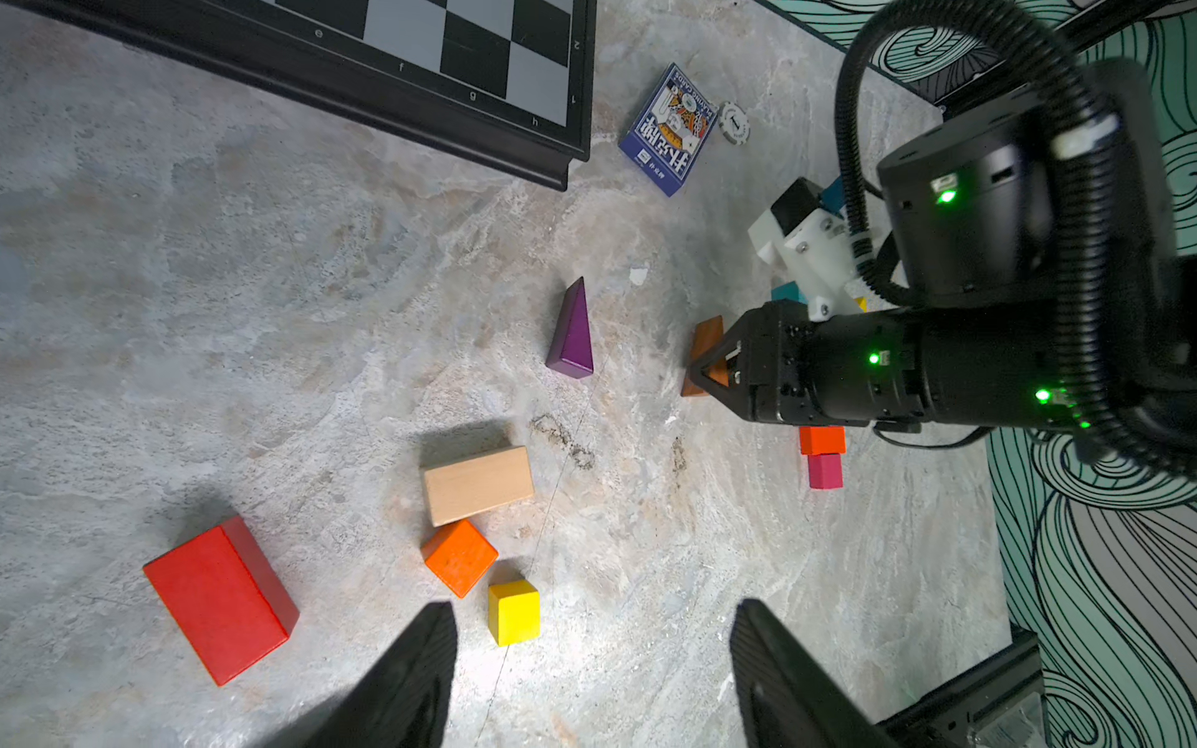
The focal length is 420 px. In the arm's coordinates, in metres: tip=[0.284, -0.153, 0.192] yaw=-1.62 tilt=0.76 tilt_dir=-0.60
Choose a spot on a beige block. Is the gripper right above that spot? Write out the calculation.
Beige block: pixel (484, 481)
Spot straight below the gripper: (467, 522)
Error right in the picture: about 0.008 m
Error up in the picture: about 0.020 m
Picture right, in the arm's axes = (cos(yaw), sin(yaw)) = (cos(-1.62), sin(-1.62)) = (-0.049, -0.999)
Picture up, in the arm's axes = (-sin(yaw), cos(yaw)) = (0.999, -0.049)
Move = error right * picture right + error up * picture up = 0.008 * (-0.049, -0.999) + 0.020 * (0.999, -0.049) = (0.020, -0.009) m
Target = tip + move = (0.284, -0.153) + (0.020, -0.009) = (0.304, -0.162) m
Distance to move = sqrt(0.020^2 + (-0.009)^2) = 0.022 m
Lined up (within 0.02 m)? 0.022 >= 0.02, so no
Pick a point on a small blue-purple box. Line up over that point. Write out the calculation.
Small blue-purple box: pixel (663, 141)
Spot straight below the gripper: (467, 522)
Error right in the picture: about 0.143 m
Error up in the picture: about 0.266 m
Picture right, in the arm's axes = (cos(yaw), sin(yaw)) = (cos(-1.62), sin(-1.62)) = (-0.049, -0.999)
Picture up, in the arm's axes = (-sin(yaw), cos(yaw)) = (0.999, -0.049)
Move = error right * picture right + error up * picture up = 0.143 * (-0.049, -0.999) + 0.266 * (0.999, -0.049) = (0.259, -0.156) m
Target = tip + move = (0.284, -0.153) + (0.259, -0.156) = (0.543, -0.309) m
Distance to move = sqrt(0.259^2 + (-0.156)^2) = 0.302 m
Lined up already (within 0.02 m)? 0.302 >= 0.02, so no
